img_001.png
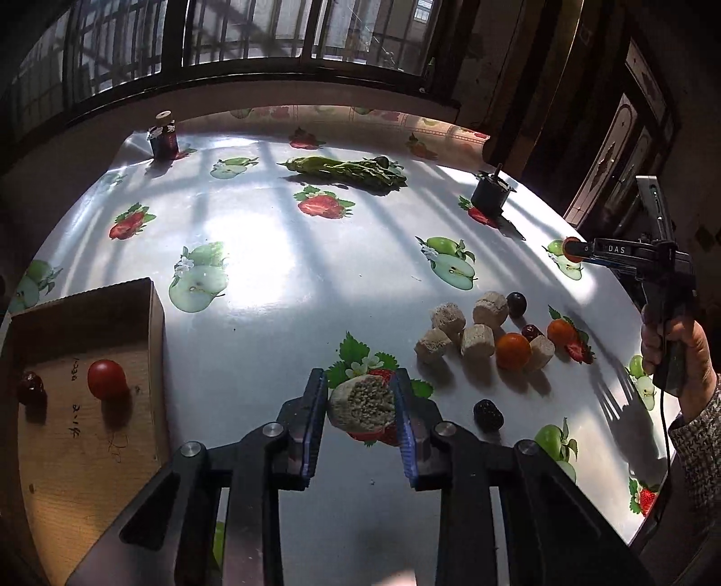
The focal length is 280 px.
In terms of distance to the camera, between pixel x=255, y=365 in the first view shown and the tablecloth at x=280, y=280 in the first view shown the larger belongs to the tablecloth at x=280, y=280 in the first view shown.
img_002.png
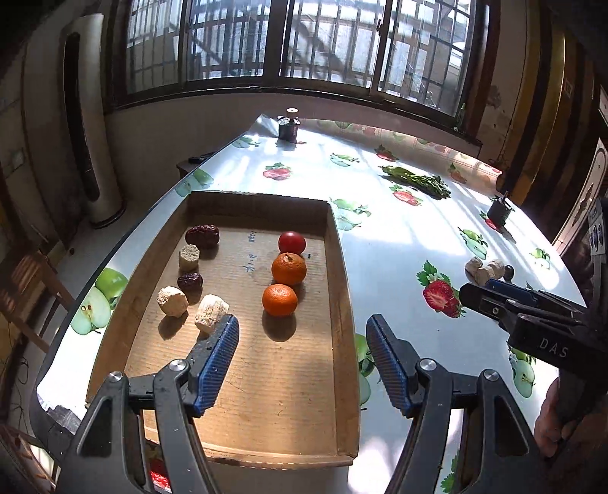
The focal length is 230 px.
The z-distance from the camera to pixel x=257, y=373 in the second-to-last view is 183 mm.
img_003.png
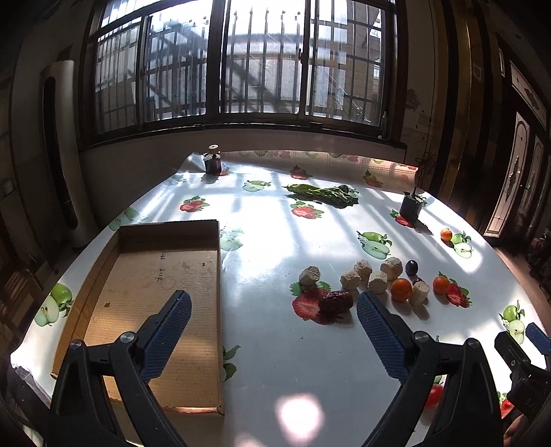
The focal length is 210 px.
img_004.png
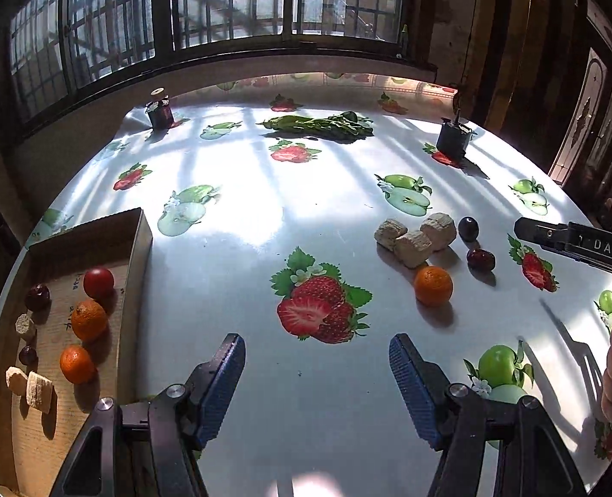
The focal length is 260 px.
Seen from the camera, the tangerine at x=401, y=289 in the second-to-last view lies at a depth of 251 mm.
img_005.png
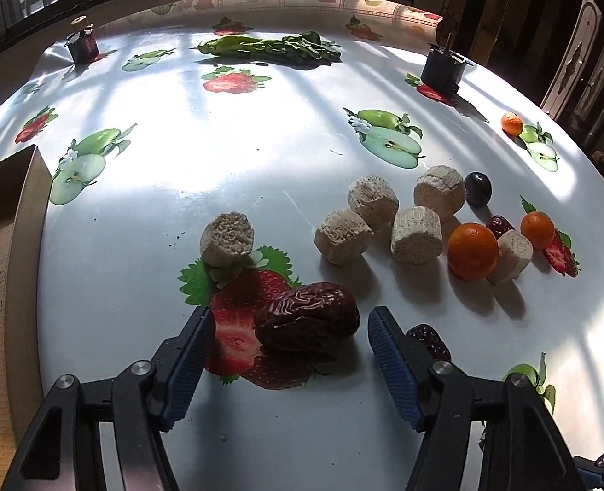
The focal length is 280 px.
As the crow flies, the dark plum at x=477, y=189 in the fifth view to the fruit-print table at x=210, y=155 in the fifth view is 200 mm.
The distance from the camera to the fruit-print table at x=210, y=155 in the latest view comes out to 188 mm.
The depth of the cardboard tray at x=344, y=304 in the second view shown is 204 mm.
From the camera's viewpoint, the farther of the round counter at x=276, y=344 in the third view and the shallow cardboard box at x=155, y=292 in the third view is the shallow cardboard box.
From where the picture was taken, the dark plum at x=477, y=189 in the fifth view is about 181 mm away.
